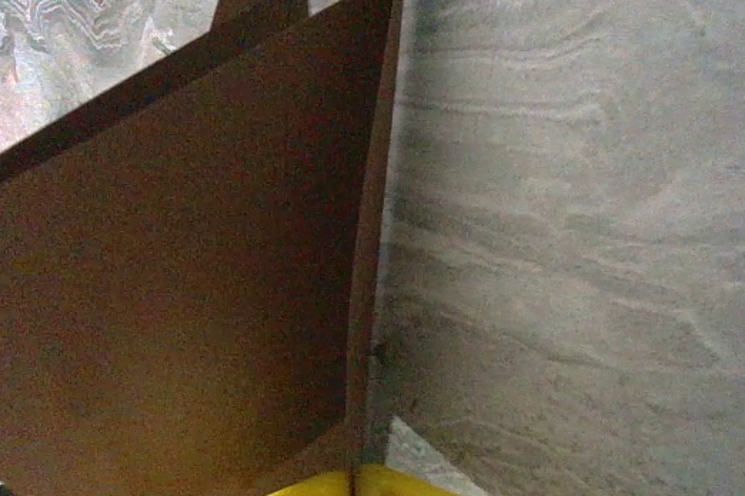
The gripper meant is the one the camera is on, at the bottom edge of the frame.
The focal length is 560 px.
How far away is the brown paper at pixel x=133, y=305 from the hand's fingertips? ~4.8 cm
